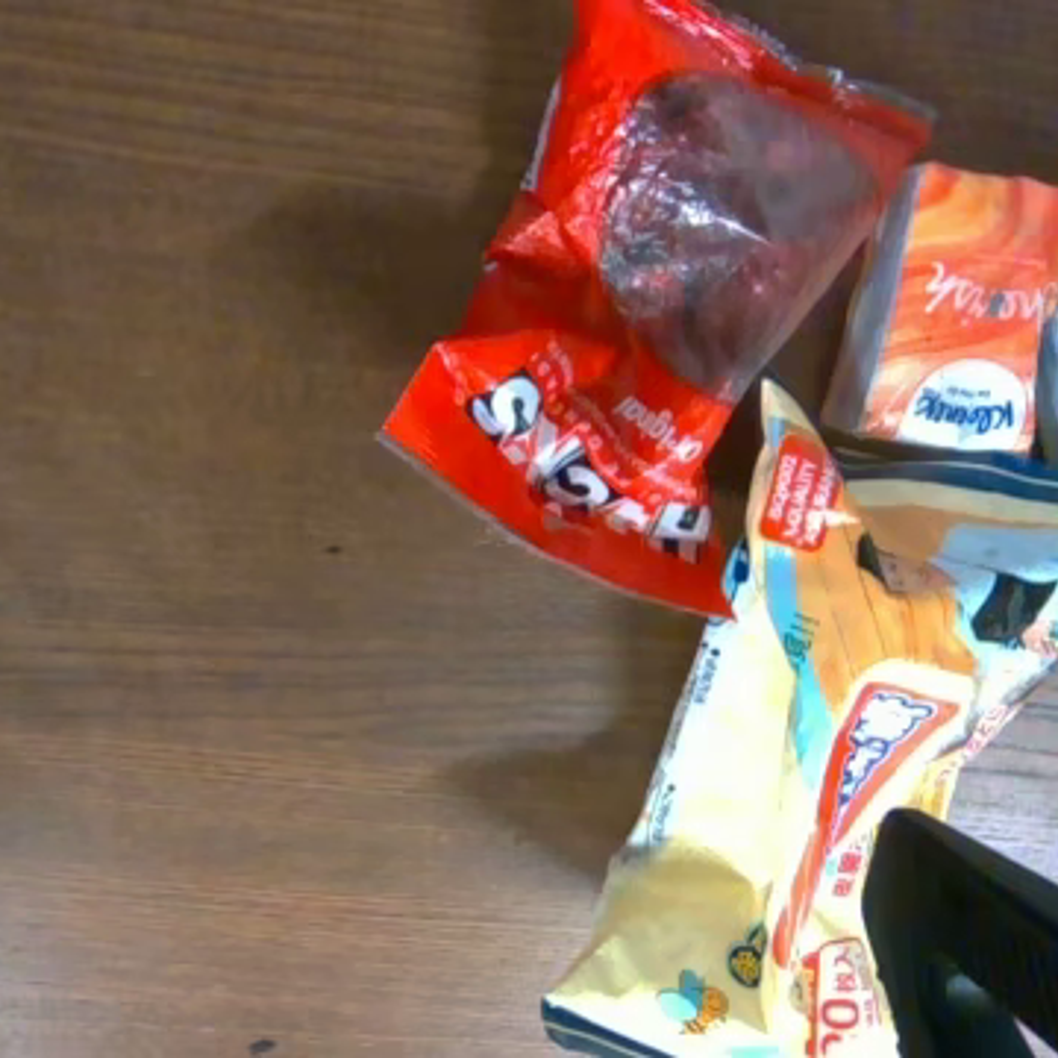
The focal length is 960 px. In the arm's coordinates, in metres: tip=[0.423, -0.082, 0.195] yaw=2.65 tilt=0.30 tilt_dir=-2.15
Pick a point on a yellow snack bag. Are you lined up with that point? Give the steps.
Yellow snack bag: pixel (921, 574)
Spot straight below the gripper: (384, 538)
Error right in the picture: about 0.136 m
Error up in the picture: about 0.001 m
Picture right, in the arm's axes = (cos(yaw), sin(yaw)) = (cos(2.65), sin(2.65)) = (-0.882, 0.472)
Picture up, in the arm's axes = (-sin(yaw), cos(yaw)) = (-0.472, -0.882)
Move = error right * picture right + error up * picture up = 0.136 * (-0.882, 0.472) + 0.001 * (-0.472, -0.882) = (-0.120, 0.063) m
Target = tip + move = (0.423, -0.082) + (-0.120, 0.063) = (0.303, -0.019) m
Distance to move = sqrt((-0.120)^2 + 0.063^2) = 0.136 m
Lined up (within 0.02 m)? 0.136 >= 0.02, so no
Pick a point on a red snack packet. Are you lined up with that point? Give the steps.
Red snack packet: pixel (718, 160)
Spot straight below the gripper: (384, 538)
Error right in the picture: about 0.084 m
Error up in the picture: about 0.104 m
Picture right, in the arm's axes = (cos(yaw), sin(yaw)) = (cos(2.65), sin(2.65)) = (-0.882, 0.472)
Picture up, in the arm's axes = (-sin(yaw), cos(yaw)) = (-0.472, -0.882)
Move = error right * picture right + error up * picture up = 0.084 * (-0.882, 0.472) + 0.104 * (-0.472, -0.882) = (-0.123, -0.052) m
Target = tip + move = (0.423, -0.082) + (-0.123, -0.052) = (0.300, -0.134) m
Distance to move = sqrt((-0.123)^2 + (-0.052)^2) = 0.134 m
Lined up (within 0.02 m)? 0.134 >= 0.02, so no
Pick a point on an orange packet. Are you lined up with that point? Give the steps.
Orange packet: pixel (974, 248)
Spot straight below the gripper: (384, 538)
Error right in the picture: about 0.156 m
Error up in the picture: about 0.084 m
Picture right, in the arm's axes = (cos(yaw), sin(yaw)) = (cos(2.65), sin(2.65)) = (-0.882, 0.472)
Picture up, in the arm's axes = (-sin(yaw), cos(yaw)) = (-0.472, -0.882)
Move = error right * picture right + error up * picture up = 0.156 * (-0.882, 0.472) + 0.084 * (-0.472, -0.882) = (-0.177, 0.000) m
Target = tip + move = (0.423, -0.082) + (-0.177, 0.000) = (0.246, -0.082) m
Distance to move = sqrt((-0.177)^2 + 0.000^2) = 0.177 m
Lined up (within 0.02 m)? 0.177 >= 0.02, so no
